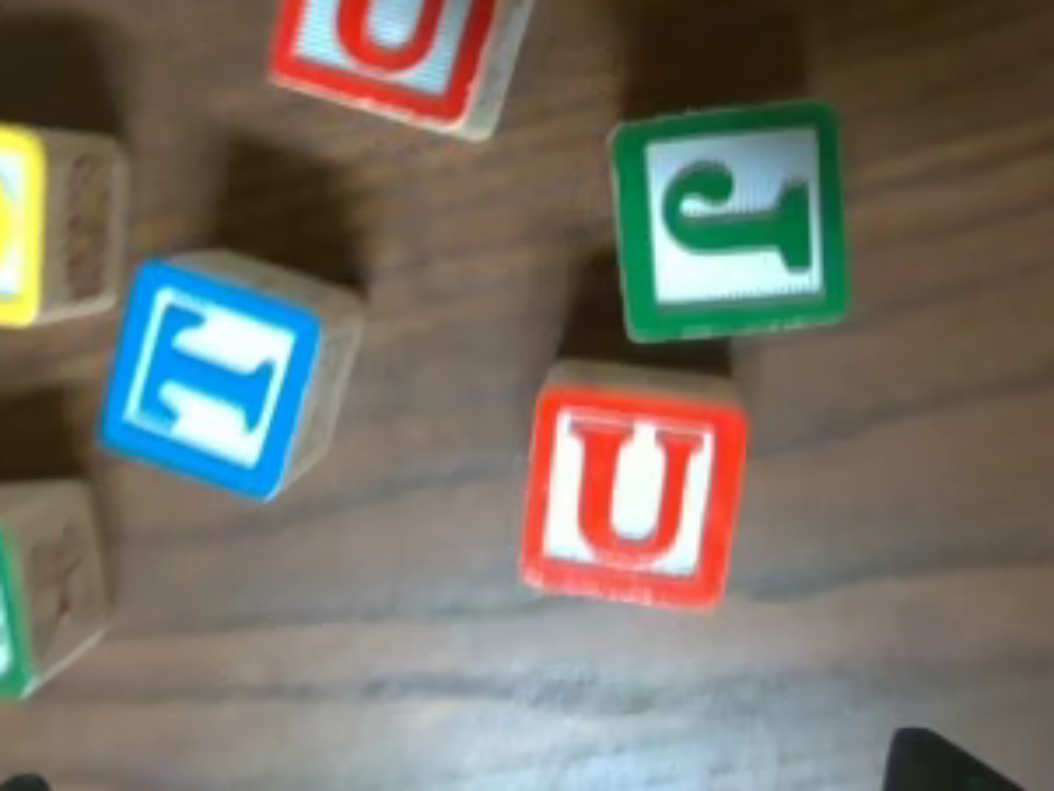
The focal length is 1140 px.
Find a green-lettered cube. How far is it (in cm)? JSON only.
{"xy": [726, 173], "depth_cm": 15.3}
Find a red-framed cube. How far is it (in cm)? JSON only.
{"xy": [642, 432], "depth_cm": 16.2}
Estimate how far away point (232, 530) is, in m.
0.210
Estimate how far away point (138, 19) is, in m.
0.194
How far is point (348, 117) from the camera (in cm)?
19.1
